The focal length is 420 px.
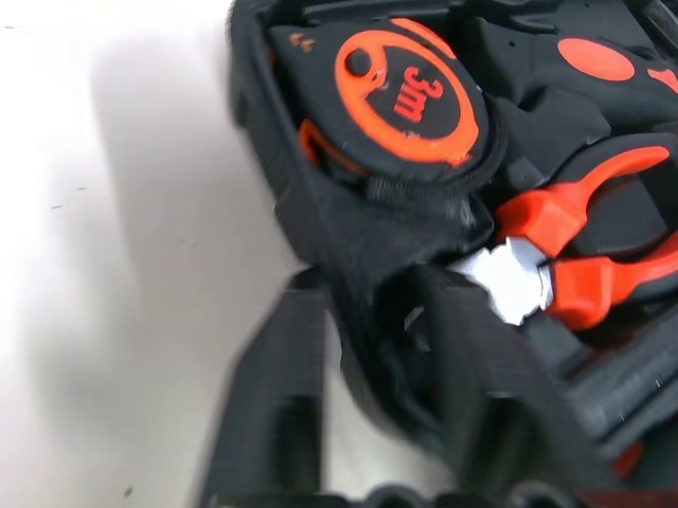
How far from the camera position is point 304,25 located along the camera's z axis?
126 millimetres

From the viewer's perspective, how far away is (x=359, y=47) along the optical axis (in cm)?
10.7

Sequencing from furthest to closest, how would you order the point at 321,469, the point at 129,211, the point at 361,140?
the point at 129,211 → the point at 361,140 → the point at 321,469

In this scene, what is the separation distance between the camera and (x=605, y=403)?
9.8 cm

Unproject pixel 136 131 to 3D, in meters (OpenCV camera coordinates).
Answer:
(-0.067, -0.041, 0.137)

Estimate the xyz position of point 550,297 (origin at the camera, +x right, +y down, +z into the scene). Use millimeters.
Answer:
(51, 10, 101)

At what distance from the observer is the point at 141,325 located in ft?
0.382

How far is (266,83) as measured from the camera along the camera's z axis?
0.329ft

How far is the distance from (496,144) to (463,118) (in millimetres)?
11

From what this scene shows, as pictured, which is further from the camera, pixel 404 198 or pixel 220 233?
pixel 220 233

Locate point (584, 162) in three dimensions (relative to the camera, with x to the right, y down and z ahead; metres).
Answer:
(0.068, -0.026, 0.116)

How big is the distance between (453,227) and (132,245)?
91 mm

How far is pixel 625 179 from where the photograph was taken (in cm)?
12.3

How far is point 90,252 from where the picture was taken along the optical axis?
12.0 centimetres

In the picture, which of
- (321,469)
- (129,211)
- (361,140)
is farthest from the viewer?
(129,211)

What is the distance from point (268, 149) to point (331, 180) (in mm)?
20

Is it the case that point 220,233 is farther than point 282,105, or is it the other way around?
point 220,233

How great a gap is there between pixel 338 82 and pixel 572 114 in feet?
0.238

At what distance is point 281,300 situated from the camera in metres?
0.090

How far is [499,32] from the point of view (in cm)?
13.0

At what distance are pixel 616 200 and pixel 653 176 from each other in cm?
1.6

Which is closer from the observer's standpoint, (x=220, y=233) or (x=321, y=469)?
(x=321, y=469)
